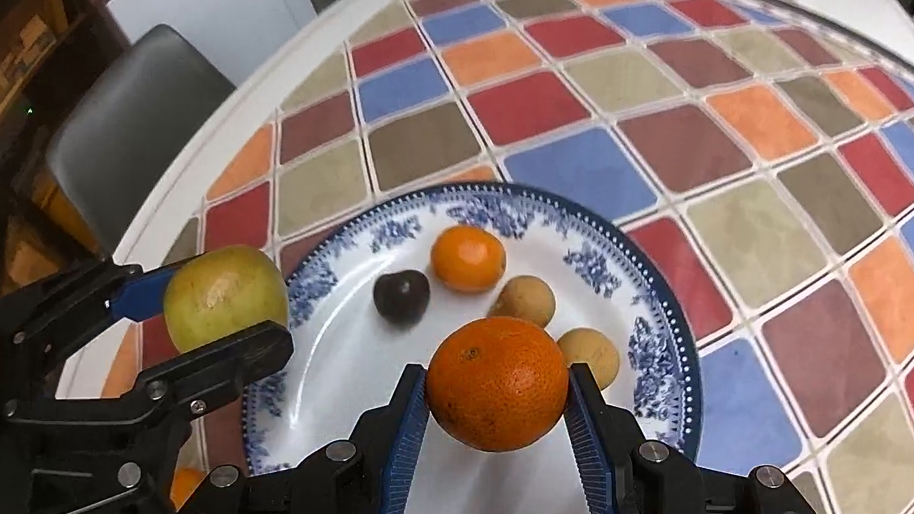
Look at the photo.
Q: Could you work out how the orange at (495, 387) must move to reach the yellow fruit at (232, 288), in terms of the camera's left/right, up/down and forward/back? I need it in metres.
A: Left 0.084 meters, then up 0.023 meters, then forward 0.011 meters
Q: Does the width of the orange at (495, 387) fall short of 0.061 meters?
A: Yes
